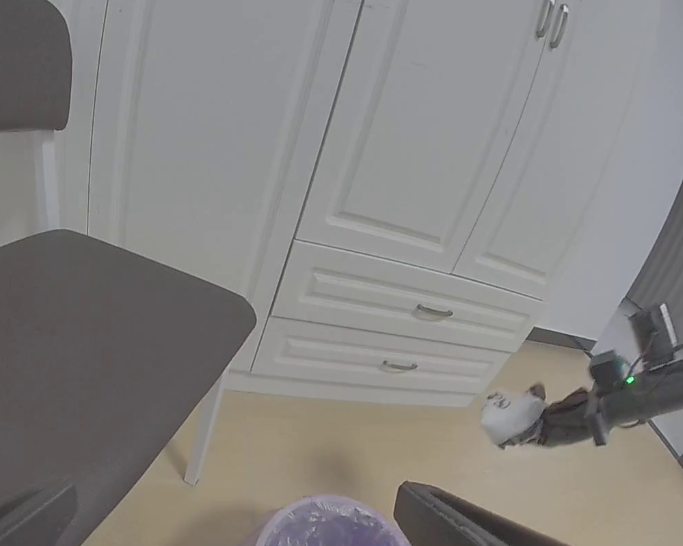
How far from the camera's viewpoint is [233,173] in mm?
604

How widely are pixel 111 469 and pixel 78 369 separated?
0.346 ft

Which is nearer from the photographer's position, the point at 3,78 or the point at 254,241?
the point at 3,78

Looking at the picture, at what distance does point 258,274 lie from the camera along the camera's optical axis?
71.4 cm

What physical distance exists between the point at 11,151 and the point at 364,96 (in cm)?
63.3

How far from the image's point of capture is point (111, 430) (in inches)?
8.15

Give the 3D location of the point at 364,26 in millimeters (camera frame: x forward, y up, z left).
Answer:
(561, 416, -61)

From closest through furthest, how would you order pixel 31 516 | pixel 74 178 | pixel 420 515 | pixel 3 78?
pixel 31 516 < pixel 420 515 < pixel 3 78 < pixel 74 178

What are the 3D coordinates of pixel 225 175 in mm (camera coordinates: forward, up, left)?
(602, 178, 198)

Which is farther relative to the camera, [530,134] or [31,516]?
[530,134]

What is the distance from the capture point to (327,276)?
763 millimetres

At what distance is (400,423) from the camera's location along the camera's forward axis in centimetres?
100.8

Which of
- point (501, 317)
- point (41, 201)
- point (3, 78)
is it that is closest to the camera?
point (3, 78)

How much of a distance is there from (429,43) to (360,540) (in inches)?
32.20

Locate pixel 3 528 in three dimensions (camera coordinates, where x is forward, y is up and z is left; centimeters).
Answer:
(3.7, -5.2, 6.4)

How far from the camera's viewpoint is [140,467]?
20.4cm

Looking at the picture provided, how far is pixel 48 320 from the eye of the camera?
0.268m

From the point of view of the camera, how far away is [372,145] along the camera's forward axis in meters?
0.664

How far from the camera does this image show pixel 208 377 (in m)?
0.311

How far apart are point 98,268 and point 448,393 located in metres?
1.060

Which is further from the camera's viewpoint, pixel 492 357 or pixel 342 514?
pixel 492 357

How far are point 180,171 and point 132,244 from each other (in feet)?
0.565

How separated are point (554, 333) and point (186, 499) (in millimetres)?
2205
